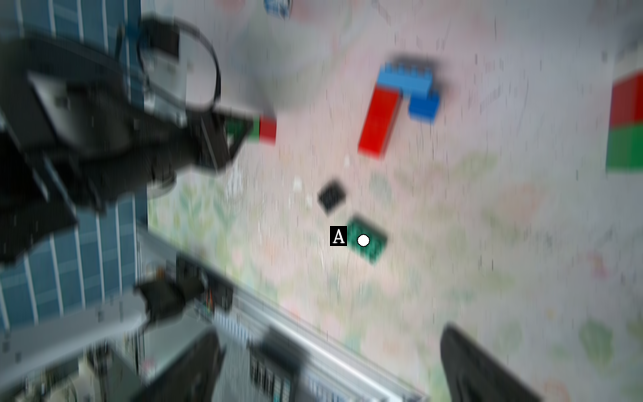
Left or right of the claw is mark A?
right
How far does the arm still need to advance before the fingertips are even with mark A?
224 millimeters
